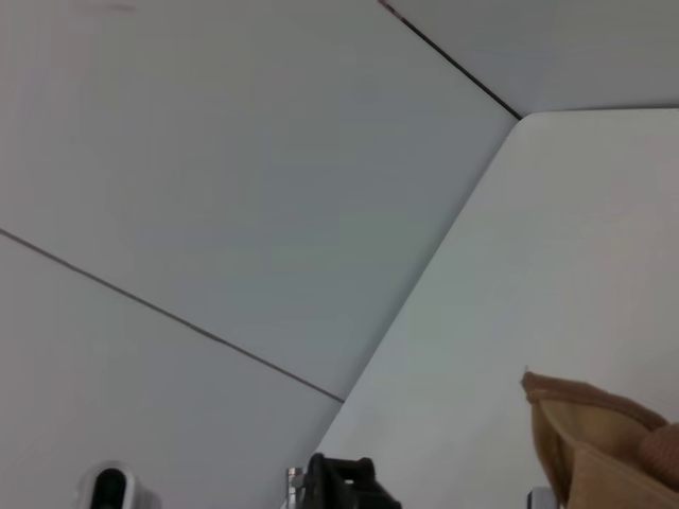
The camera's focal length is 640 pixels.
[request] How far is the spot at (139, 329) away from the spot at (592, 119) in inches? Tell me briefly.
[reply] ~19.6 in
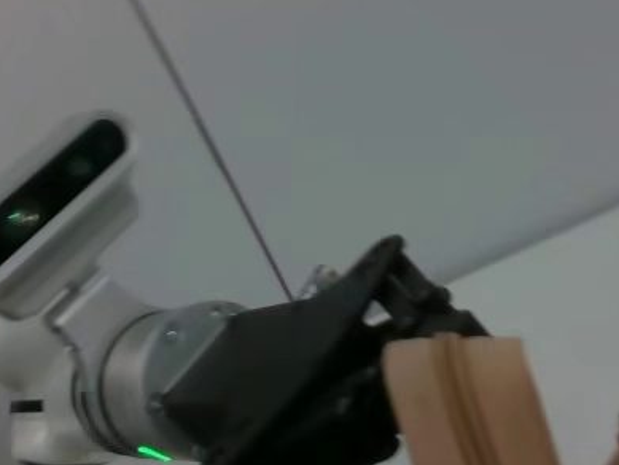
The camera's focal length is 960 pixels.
[request] How far is the spot at (27, 418) away from the spot at (447, 69) in inches? Tell me briefly.
[reply] ~15.2 in
